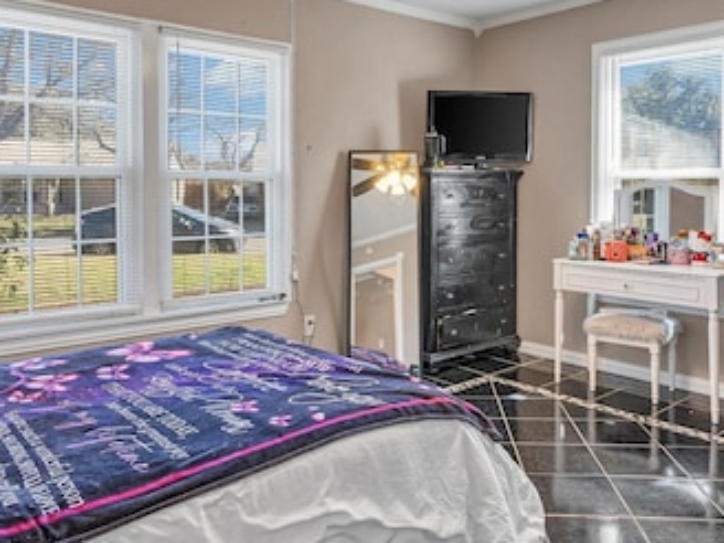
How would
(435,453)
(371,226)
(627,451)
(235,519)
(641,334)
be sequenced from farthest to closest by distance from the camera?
(371,226)
(641,334)
(627,451)
(435,453)
(235,519)

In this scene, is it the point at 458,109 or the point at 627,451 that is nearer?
the point at 627,451

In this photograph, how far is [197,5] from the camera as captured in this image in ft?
12.3

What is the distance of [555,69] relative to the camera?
472 cm

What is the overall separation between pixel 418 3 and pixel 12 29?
2.69 metres

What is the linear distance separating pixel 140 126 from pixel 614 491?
2.93 meters

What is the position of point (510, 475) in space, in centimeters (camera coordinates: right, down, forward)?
(49, 66, 223)

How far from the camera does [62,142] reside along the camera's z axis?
3.42 meters

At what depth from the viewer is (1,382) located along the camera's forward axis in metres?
2.36

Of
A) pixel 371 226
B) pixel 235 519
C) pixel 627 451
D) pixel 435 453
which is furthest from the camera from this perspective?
pixel 371 226

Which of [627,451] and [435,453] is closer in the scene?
[435,453]

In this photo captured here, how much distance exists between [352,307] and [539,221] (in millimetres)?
1587

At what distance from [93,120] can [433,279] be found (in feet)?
7.79

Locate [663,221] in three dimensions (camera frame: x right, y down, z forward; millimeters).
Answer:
(1996, -338, 4337)

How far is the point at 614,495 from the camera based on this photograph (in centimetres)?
281

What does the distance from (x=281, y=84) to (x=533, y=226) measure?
2177 millimetres

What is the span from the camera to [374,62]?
4.62 metres

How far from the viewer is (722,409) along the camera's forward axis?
3843 mm

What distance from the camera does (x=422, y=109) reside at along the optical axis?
4.94m

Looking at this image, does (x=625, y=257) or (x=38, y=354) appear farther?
(x=625, y=257)

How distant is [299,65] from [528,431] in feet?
8.55

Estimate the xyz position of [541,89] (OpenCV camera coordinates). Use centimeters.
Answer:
(134, -136, 481)

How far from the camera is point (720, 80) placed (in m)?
3.93
